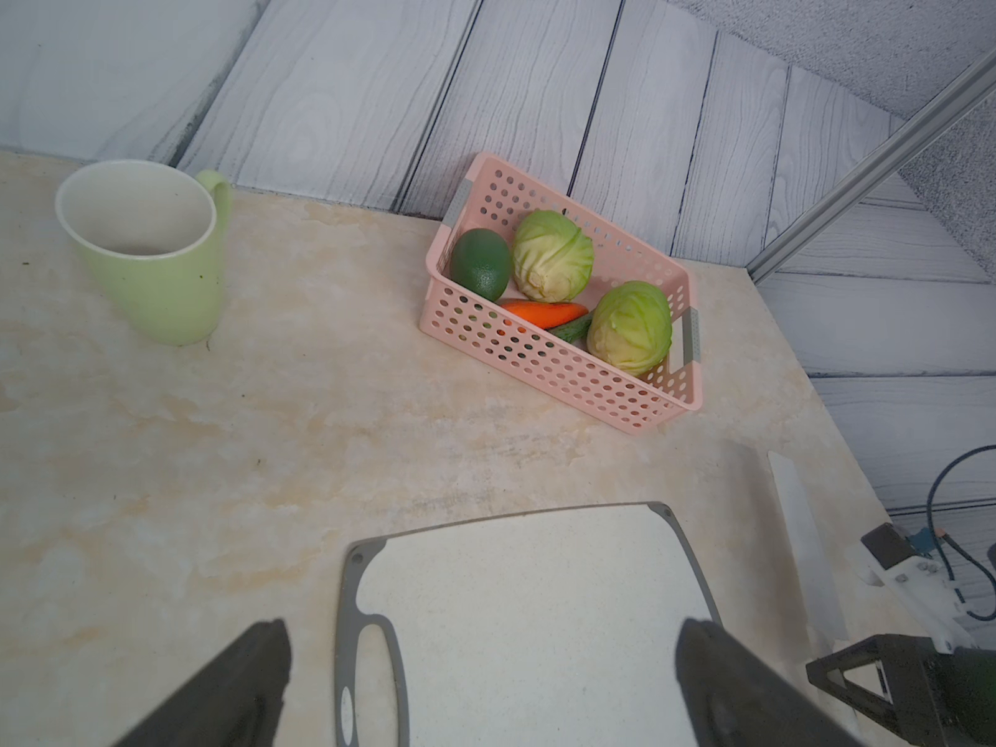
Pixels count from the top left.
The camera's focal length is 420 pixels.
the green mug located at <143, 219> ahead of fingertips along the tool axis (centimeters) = 24.5
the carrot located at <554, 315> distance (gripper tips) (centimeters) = 40.0
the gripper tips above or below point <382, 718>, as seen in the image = above
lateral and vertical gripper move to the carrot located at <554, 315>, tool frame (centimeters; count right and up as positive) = 9.6, -5.2
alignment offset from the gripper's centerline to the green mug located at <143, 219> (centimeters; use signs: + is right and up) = -22.5, 5.6
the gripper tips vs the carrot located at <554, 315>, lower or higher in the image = lower
